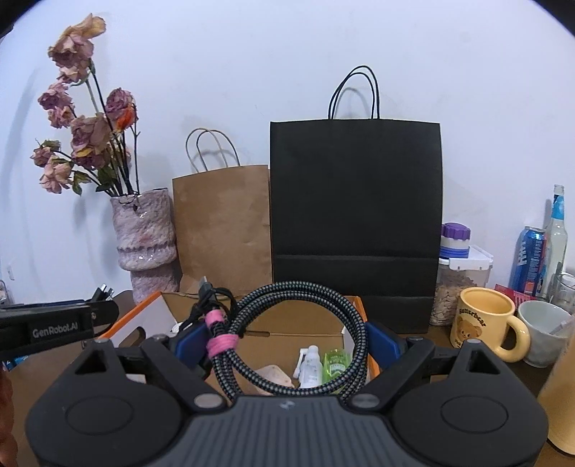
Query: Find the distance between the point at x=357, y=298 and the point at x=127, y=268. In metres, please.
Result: Roughly 0.427 m.
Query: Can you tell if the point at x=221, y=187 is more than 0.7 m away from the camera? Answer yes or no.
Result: No.
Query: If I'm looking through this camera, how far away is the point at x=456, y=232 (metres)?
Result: Roughly 0.353 m.
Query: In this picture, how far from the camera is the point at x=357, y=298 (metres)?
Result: Roughly 0.375 m.
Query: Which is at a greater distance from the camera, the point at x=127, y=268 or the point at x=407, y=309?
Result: The point at x=127, y=268.
